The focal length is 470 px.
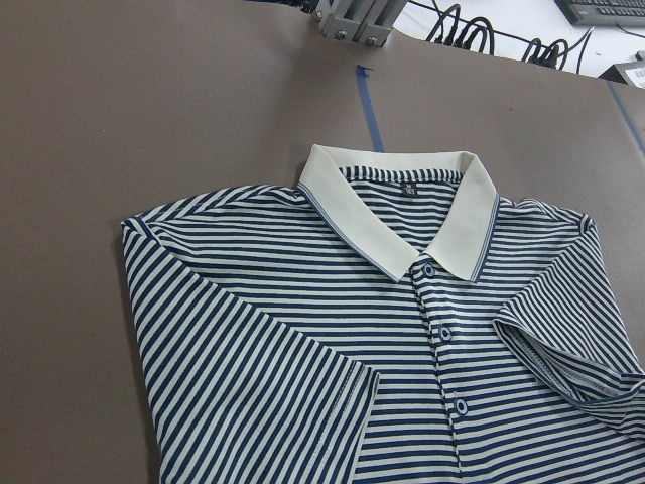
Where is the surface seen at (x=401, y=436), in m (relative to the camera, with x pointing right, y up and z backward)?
(0.050, -0.121, -0.297)

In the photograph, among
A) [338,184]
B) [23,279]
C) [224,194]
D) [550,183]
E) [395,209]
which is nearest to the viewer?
[23,279]

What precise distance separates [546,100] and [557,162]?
93 millimetres

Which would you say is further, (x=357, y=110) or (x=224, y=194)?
(x=357, y=110)

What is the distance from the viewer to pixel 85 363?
24.8cm

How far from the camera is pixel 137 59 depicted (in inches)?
13.47

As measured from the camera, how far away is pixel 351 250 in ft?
1.120

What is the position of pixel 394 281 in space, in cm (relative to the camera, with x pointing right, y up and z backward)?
(5.3, -2.7, -34.5)

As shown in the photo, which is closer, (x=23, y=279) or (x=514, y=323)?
(x=23, y=279)

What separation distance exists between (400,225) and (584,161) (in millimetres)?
284

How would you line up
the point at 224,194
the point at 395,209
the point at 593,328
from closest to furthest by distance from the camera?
the point at 224,194 → the point at 395,209 → the point at 593,328

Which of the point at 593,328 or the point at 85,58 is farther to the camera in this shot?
the point at 593,328

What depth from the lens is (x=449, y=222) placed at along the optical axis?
0.388m

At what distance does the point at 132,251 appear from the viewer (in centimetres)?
27.2

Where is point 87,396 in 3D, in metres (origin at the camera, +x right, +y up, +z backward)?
(-0.122, -0.078, -0.241)

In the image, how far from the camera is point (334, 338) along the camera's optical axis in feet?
1.010

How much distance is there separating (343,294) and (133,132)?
18.0 cm

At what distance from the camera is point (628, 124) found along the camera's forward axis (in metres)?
0.600

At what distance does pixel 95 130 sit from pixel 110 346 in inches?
5.63

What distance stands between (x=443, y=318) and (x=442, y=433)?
78 mm

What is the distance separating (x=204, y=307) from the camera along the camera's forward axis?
27.9 centimetres

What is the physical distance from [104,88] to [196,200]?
0.337ft

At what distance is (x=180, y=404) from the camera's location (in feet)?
0.826
